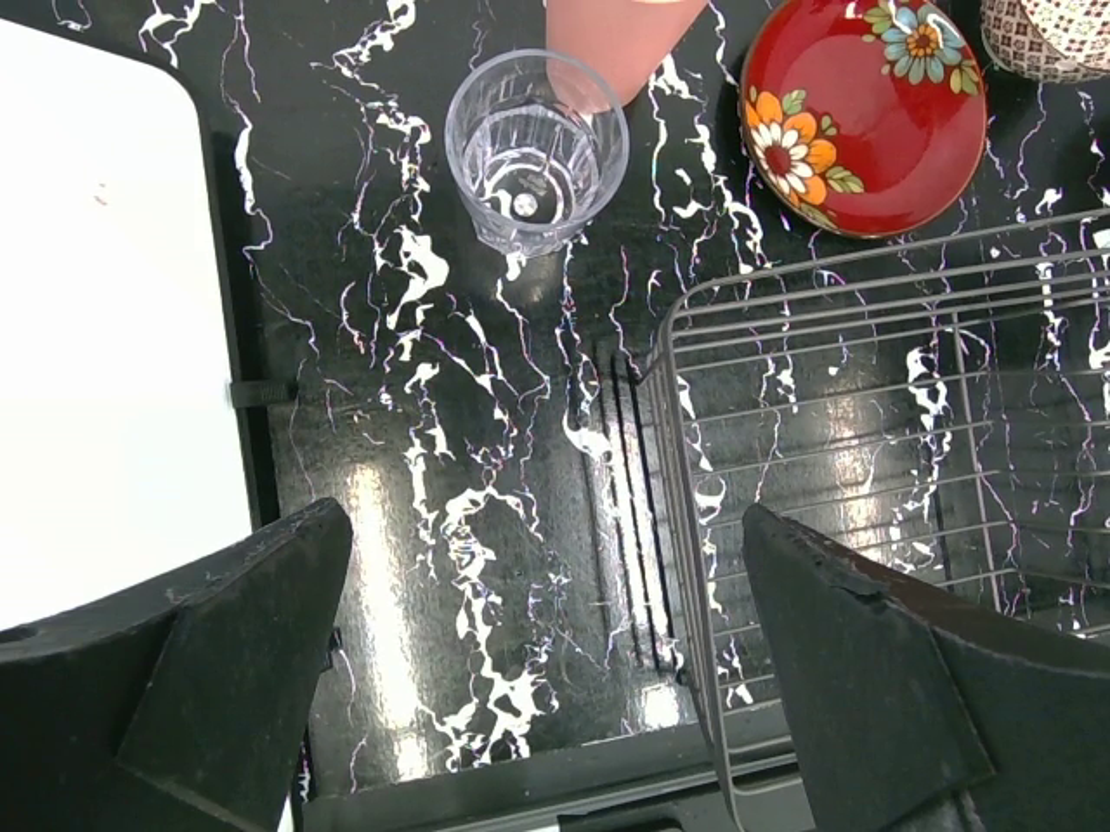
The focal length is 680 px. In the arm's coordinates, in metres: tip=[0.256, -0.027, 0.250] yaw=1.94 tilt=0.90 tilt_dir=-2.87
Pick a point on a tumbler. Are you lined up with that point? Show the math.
Tumbler: at (535, 151)
Where the gripper would land if lowered straight down: (499, 467)
Error right in the image ≈ 0.017 m
Error up in the image ≈ 0.179 m
Image right, in the arm's axes = (cos(yaw), sin(yaw)) = (cos(1.94), sin(1.94)) = (-0.361, 0.933)
Image up, in the arm's axes = (-sin(yaw), cos(yaw)) = (-0.933, -0.361)
Move = error right * image right + error up * image up = 0.017 * (-0.361, 0.933) + 0.179 * (-0.933, -0.361) = (-0.173, -0.049) m
New position = tip + move = (0.256, -0.027) + (-0.173, -0.049) = (0.083, -0.076) m
Length of the move = sqrt((-0.173)^2 + (-0.049)^2) = 0.180 m
Lined up (within 0.02 m)? 0.180 >= 0.02, so no
